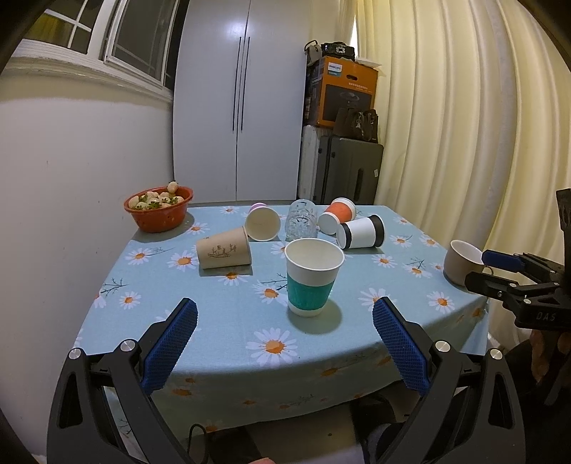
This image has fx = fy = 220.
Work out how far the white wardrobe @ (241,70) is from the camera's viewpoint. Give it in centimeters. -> 125.6 centimeters.
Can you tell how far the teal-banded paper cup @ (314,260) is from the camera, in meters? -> 0.303 meters.
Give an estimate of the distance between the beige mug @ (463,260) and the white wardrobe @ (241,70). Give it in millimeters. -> 1727 millimeters.
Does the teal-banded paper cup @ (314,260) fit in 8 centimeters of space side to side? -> Yep.
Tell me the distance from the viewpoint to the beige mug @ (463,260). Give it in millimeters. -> 328 millimeters.
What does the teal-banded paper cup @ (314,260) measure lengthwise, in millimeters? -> 105 millimeters.
